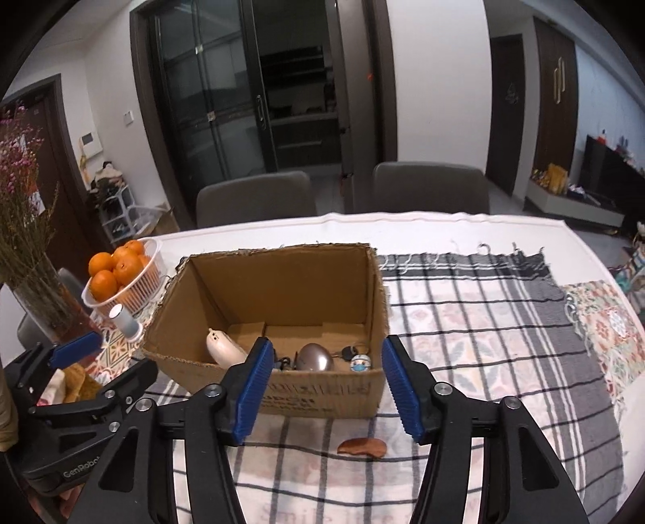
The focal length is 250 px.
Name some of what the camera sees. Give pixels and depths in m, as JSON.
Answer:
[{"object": "small masked figurine", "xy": [360, 362], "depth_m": 0.290}, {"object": "table", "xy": [483, 323], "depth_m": 0.340}, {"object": "cream oval gadget", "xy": [222, 347], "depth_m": 0.268}, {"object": "box", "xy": [278, 306], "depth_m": 0.344}]

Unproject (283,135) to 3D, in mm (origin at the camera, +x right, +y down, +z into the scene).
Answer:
(-576, -1887, 2887)

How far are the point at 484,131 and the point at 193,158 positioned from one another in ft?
6.188

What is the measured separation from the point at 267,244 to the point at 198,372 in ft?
1.362

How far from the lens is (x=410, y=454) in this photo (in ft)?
0.723

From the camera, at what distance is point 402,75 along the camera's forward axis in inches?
36.75

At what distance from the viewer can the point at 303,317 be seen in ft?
1.171

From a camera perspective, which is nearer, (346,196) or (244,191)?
(244,191)

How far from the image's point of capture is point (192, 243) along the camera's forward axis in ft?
2.050

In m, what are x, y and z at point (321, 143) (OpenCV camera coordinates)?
(-0.071, -1.766, 2.933)

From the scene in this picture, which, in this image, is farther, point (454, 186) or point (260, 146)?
point (260, 146)

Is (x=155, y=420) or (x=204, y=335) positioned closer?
(x=155, y=420)

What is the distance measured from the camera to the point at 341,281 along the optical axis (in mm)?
303

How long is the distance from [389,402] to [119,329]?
49.1cm

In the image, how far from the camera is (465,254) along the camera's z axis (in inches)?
18.57

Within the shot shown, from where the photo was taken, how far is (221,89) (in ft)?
3.545

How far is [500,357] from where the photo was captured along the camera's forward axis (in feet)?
0.947

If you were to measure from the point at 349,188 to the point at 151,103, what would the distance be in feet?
5.119
